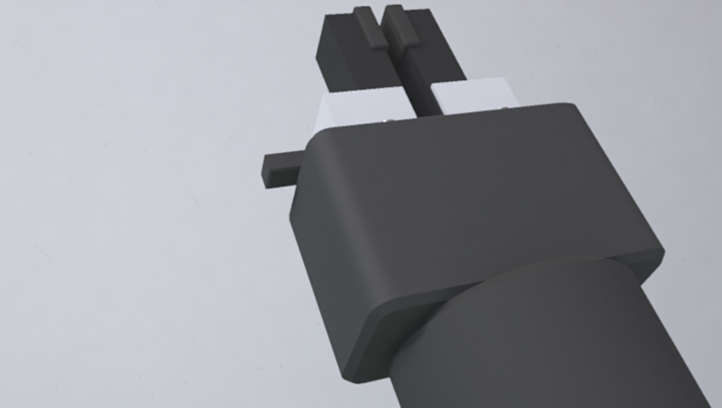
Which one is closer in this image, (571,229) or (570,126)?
(571,229)

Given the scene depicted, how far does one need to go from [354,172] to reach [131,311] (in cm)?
111.5

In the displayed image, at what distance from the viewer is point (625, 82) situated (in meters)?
1.400

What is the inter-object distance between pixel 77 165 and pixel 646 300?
1.266m

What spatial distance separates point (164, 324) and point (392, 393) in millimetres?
354

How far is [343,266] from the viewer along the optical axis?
0.623ft

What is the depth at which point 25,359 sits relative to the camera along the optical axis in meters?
1.214

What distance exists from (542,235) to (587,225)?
1.3 cm

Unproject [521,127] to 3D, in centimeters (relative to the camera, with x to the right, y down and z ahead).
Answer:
(4.2, -2.0, 21.6)

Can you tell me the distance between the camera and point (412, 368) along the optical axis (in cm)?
18.3

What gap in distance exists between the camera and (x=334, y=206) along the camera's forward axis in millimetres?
192

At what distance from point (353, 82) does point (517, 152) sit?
51 mm

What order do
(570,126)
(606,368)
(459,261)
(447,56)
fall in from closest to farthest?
(606,368) < (459,261) < (570,126) < (447,56)

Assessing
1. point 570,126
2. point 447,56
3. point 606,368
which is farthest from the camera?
point 447,56

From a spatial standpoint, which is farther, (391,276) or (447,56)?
(447,56)

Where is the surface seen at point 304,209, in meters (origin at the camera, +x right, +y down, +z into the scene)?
(-0.015, 0.001, 0.213)

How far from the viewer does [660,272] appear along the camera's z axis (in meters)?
1.270

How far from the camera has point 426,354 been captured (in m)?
0.179

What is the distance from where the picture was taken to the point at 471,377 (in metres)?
0.170

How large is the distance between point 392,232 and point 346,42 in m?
0.076

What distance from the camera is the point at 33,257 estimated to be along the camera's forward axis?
127.5cm

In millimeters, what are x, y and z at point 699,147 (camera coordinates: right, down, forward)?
(555, -93, 1353)

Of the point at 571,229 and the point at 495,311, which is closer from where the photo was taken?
the point at 495,311
